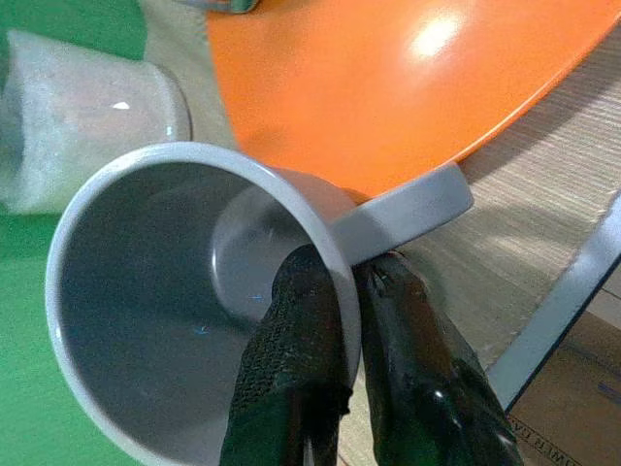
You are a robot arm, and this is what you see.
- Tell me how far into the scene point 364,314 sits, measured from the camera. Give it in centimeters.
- 7 cm
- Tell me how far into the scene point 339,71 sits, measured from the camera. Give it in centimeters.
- 18 cm
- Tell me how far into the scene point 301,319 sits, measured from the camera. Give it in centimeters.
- 7 cm
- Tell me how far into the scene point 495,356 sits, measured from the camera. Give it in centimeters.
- 14 cm
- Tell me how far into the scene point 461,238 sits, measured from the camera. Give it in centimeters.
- 15 cm
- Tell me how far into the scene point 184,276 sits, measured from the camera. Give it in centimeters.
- 14 cm
